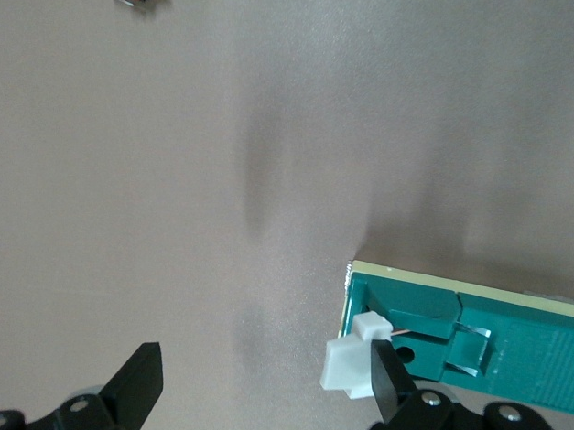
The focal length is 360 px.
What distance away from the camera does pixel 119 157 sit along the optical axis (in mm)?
221

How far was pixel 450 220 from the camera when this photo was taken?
0.596ft

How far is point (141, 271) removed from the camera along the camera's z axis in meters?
0.24

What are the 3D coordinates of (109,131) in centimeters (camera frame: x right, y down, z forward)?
(-11.0, -5.2, 21.8)

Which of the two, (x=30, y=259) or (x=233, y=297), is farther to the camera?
(x=30, y=259)

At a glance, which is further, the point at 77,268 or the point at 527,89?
the point at 77,268

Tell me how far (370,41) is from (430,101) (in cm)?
4.1

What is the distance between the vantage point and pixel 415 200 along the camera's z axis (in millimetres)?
184

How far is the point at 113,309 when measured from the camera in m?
0.25

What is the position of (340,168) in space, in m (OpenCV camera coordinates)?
(0.028, -0.025, 0.189)

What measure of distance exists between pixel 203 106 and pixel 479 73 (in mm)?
141

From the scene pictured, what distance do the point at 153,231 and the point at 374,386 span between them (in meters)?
0.16

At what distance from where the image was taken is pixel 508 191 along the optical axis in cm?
17.2

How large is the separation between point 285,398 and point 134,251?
14.0cm

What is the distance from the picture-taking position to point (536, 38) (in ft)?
0.51

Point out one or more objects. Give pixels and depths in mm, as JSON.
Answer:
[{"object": "lever", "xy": [351, 366], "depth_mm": 152}]

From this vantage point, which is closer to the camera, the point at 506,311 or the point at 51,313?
the point at 506,311

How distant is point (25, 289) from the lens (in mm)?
268
